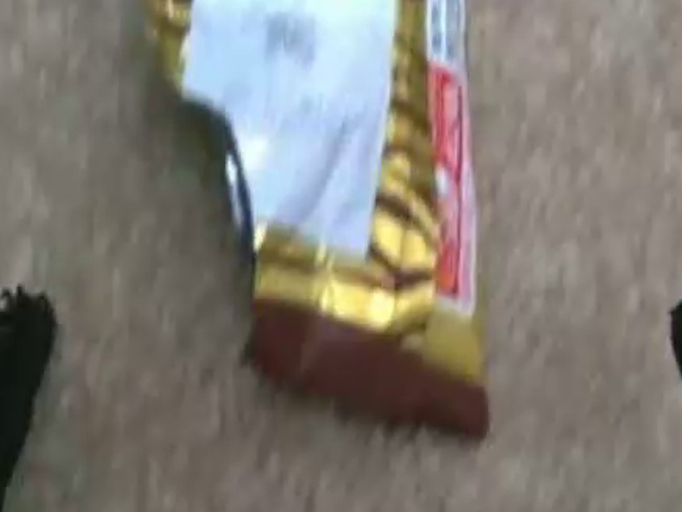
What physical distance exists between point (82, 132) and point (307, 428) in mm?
52

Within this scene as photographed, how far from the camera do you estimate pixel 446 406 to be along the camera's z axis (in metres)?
0.130

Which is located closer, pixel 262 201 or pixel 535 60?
pixel 262 201

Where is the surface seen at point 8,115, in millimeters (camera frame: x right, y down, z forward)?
(-53, -17, 120)

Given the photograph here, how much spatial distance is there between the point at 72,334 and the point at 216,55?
0.040 meters

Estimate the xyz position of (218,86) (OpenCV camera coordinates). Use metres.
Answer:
(-0.020, -0.020, 0.122)

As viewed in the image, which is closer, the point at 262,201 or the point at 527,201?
the point at 262,201

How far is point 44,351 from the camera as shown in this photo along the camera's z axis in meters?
0.111

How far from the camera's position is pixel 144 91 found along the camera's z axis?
130 millimetres

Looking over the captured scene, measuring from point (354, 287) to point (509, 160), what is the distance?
0.051m

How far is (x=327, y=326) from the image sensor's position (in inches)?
4.71

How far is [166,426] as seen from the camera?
0.382 feet

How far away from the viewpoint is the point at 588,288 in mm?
154

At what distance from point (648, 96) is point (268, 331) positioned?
0.338ft

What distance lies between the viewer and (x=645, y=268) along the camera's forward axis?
161mm

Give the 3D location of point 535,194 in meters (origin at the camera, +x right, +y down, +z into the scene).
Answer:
(0.039, -0.009, 0.157)

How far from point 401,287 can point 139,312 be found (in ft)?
0.138

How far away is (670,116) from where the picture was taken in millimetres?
175

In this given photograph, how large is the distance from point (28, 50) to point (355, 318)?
6.3cm

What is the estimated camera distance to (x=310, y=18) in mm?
127

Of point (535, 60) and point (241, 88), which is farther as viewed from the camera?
point (535, 60)
